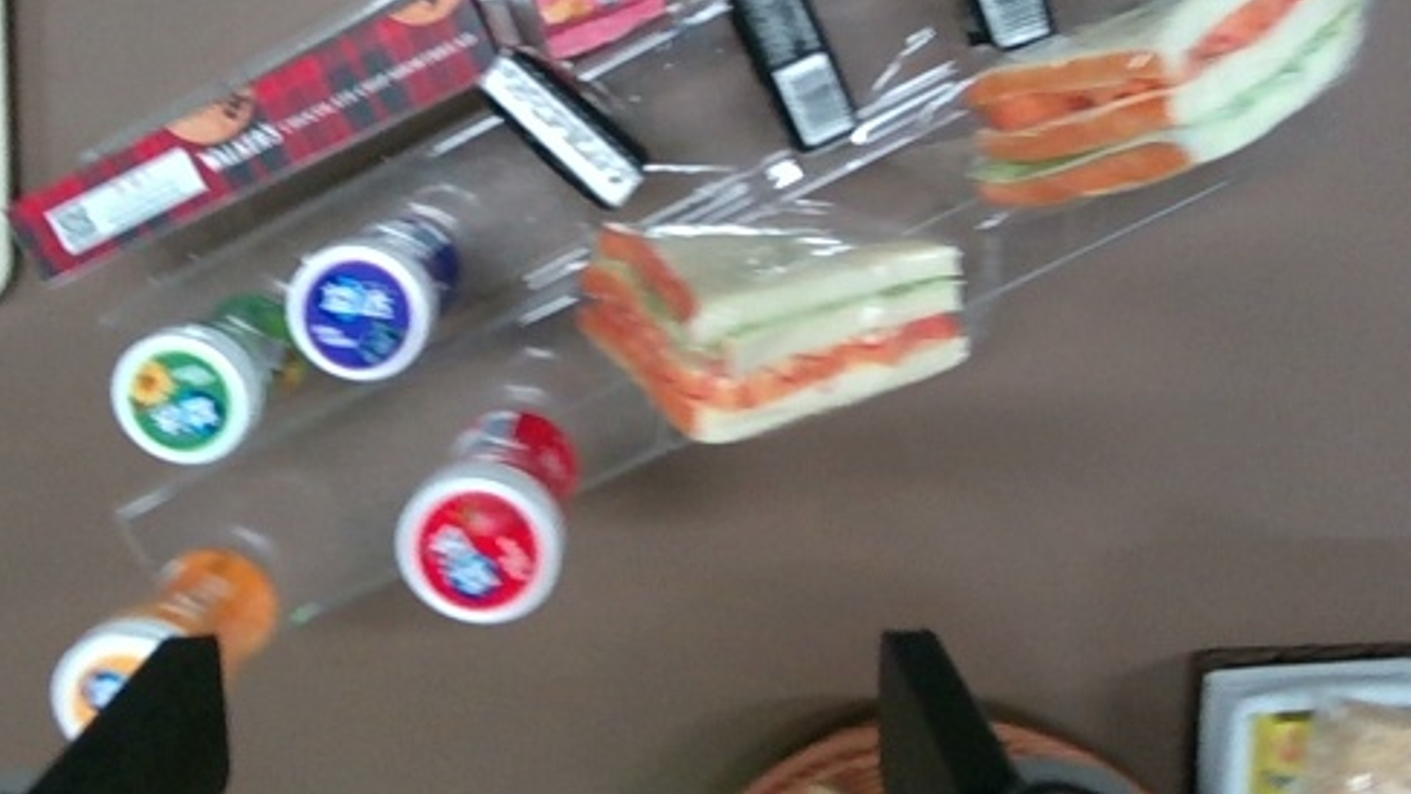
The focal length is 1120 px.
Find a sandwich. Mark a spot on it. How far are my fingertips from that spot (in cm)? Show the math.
Where the fingertips would meet: at (562, 643), depth ≈ 15.5 cm
Sandwich: at (1119, 105), depth ≈ 34.2 cm
Forward = object depth - fingertip depth = 34.2 - 15.5 = 18.7 cm
Right of the fingertips ≈ 15.9 cm
Down from the fingertips ≈ -10.1 cm
Straight-line distance = √(forward² + right² + down²) = √(18.7² + 15.9² + (-10.1)²) = 26.5 cm
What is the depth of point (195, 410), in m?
0.449
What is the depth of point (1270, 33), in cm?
35.9
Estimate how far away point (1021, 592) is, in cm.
62.0
